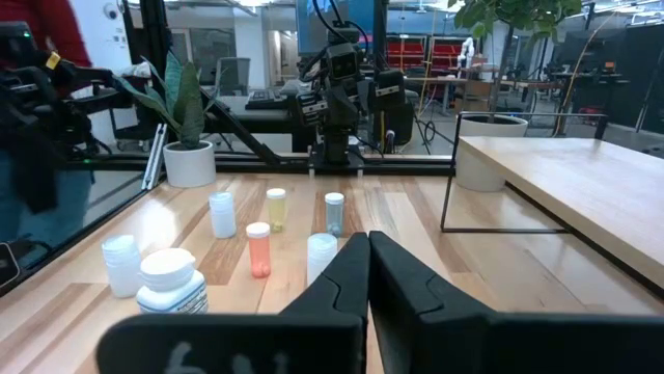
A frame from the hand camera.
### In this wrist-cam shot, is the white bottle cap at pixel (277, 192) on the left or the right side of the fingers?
left

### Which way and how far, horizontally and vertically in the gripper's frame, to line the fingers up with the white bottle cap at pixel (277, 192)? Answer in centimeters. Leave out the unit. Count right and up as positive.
-9.4, -11.9

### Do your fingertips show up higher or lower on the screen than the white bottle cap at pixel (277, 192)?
lower

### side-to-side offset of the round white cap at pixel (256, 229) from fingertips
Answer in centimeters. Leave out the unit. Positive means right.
-9.8

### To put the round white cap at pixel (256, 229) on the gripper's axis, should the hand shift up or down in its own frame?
down

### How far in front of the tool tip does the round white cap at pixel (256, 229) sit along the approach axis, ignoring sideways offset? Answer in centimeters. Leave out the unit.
24.0

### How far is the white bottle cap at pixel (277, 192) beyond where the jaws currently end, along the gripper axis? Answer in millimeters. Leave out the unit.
358

